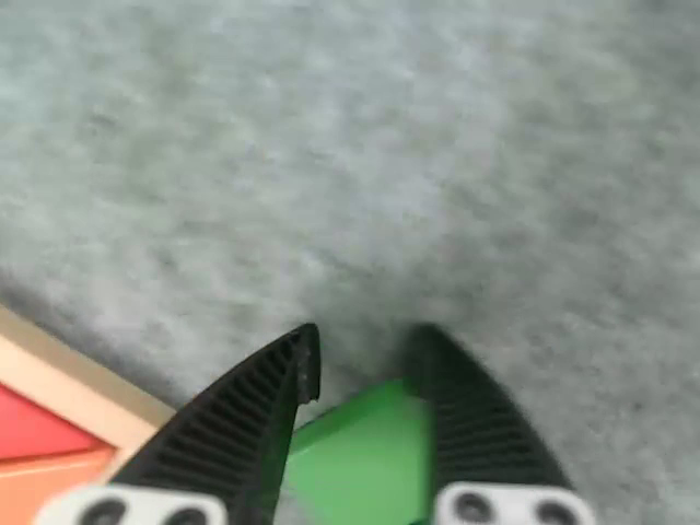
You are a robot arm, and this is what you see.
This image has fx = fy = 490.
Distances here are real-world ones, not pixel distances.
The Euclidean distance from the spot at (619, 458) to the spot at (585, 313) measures 4.8 centimetres.
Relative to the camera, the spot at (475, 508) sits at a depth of 7.4 centimetres.
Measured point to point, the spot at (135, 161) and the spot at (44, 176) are 1.9 centimetres apart.
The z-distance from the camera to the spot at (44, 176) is 10.2 centimetres.
